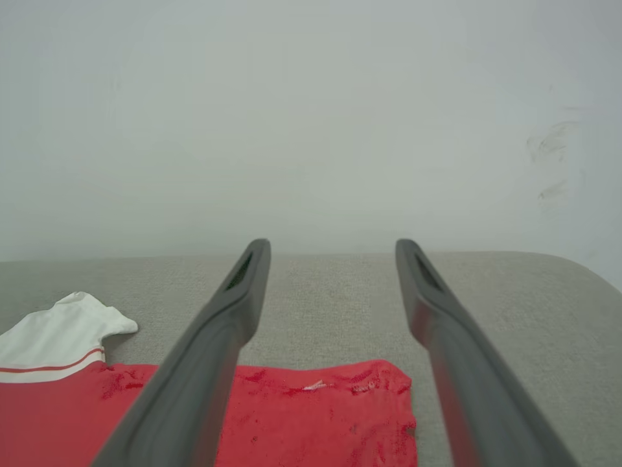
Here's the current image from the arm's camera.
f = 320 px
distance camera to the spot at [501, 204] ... 57.3 cm
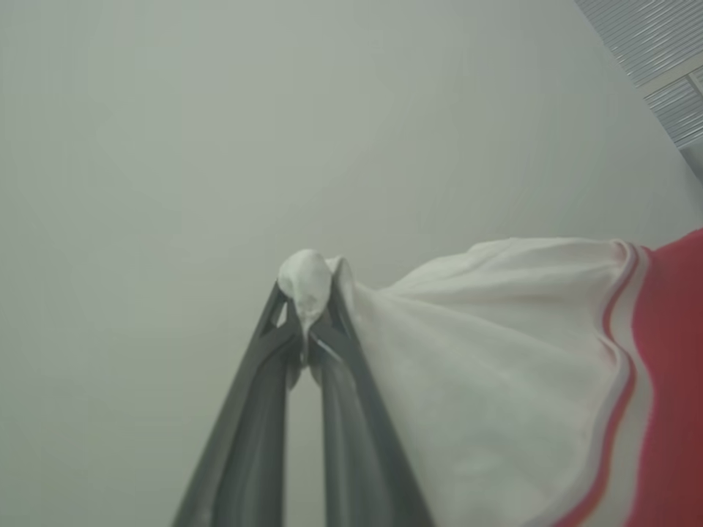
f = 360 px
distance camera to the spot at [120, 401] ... 48.8 cm
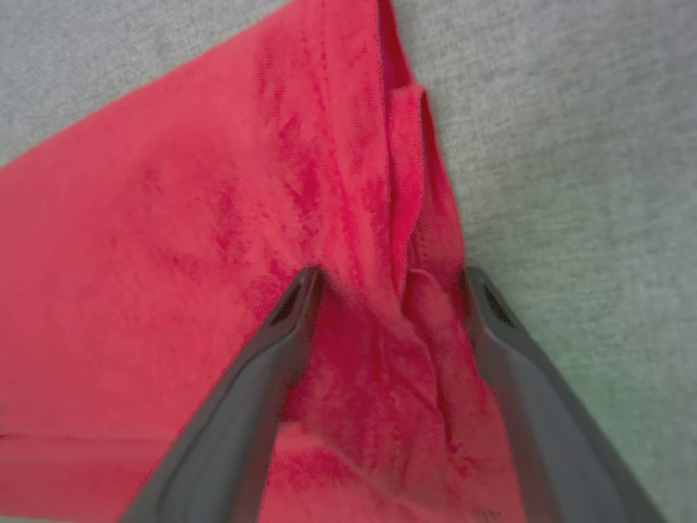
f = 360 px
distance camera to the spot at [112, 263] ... 12.6 cm
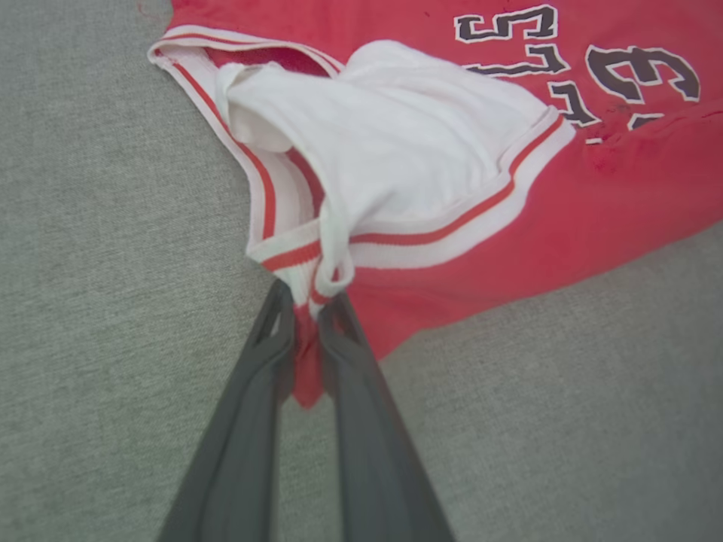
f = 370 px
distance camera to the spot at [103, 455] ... 12.1 cm
